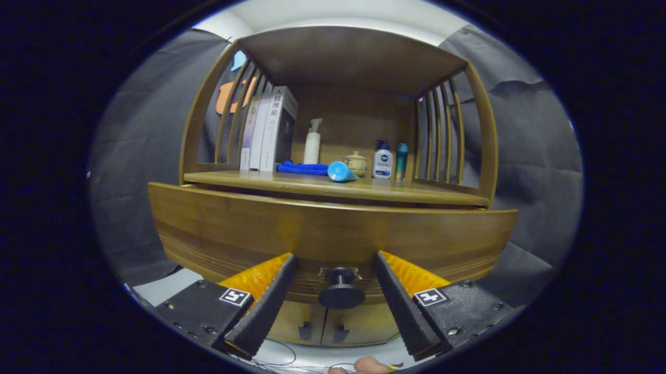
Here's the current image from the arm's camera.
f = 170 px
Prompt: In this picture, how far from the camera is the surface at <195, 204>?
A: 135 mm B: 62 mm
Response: A: 135 mm

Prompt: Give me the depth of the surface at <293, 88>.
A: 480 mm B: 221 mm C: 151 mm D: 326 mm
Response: A: 480 mm

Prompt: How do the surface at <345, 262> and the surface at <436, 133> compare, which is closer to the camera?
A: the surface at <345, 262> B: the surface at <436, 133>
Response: A: the surface at <345, 262>

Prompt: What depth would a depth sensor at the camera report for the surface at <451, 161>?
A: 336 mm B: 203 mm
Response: A: 336 mm

